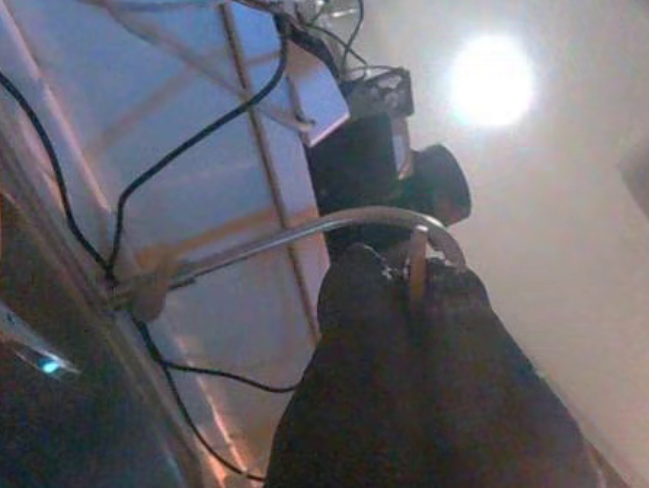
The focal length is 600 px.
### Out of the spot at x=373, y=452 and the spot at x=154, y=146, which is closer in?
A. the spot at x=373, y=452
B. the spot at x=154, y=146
A

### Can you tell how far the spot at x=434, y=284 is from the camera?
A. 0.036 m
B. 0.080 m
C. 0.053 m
B

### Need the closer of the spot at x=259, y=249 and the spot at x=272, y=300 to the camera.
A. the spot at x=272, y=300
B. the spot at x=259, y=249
B

